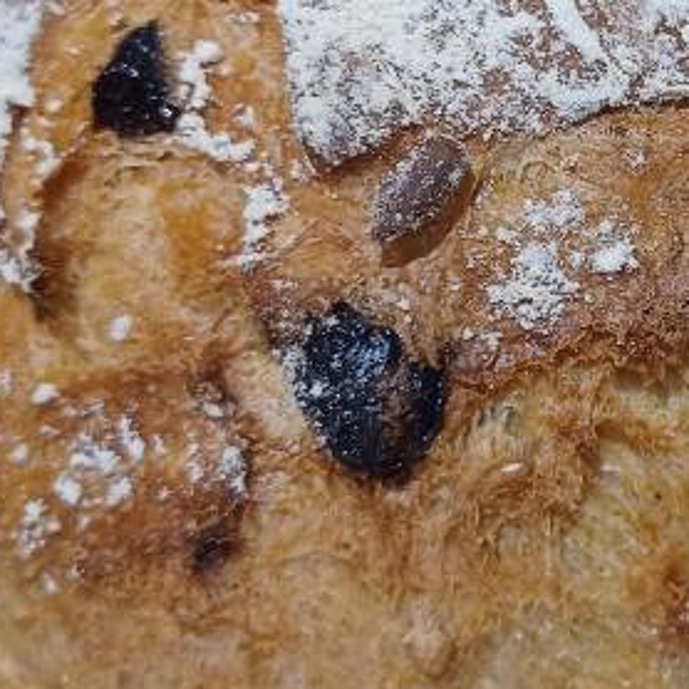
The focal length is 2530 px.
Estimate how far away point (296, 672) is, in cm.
27.8
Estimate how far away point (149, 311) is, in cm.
27.9
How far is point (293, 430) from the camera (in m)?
0.28
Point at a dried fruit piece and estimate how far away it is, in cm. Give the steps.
Location: (368, 395)
Edges: (313, 320), (417, 462)
Span in pixels = √((417 - 313)² + (462 - 320)²) = 176 px
Actual span ≈ 1.9 cm
Distance = focal length × actual span / span in pixels = 2530 × 1.9 / 176 = 27.3 cm
